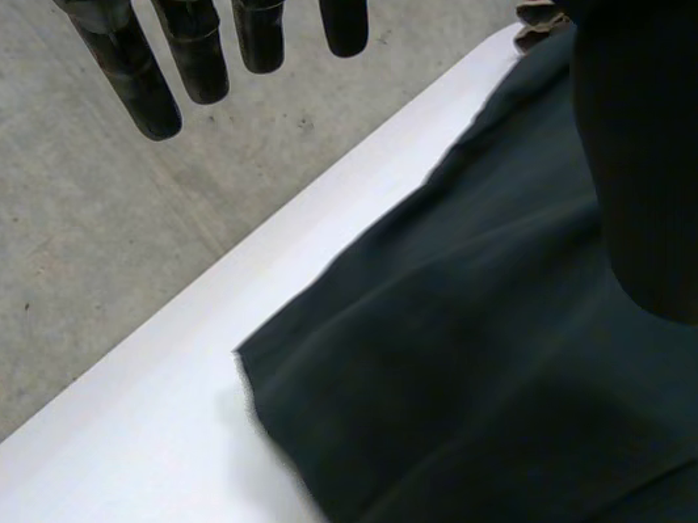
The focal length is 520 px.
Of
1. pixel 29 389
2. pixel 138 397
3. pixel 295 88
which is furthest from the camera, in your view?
pixel 295 88

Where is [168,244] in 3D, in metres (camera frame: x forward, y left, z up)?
(0.654, 0.228, 0.022)

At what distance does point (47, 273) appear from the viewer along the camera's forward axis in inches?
23.08

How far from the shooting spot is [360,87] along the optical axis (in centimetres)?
78.7

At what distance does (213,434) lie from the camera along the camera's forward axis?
1.066 feet

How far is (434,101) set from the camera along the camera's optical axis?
73.4 cm

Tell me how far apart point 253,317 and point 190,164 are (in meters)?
0.302

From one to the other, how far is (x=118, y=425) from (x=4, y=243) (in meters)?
0.280

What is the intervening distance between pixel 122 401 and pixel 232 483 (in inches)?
9.12

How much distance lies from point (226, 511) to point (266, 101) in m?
0.572

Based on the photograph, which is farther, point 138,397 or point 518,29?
point 518,29

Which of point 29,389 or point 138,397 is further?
point 29,389

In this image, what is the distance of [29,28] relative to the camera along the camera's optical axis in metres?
0.561

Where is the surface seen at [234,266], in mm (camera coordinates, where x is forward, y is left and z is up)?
(618, 137, -6)

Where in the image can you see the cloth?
(491, 366)

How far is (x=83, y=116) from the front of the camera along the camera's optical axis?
1.949ft

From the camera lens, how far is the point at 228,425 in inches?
12.78

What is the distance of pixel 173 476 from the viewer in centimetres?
31.2
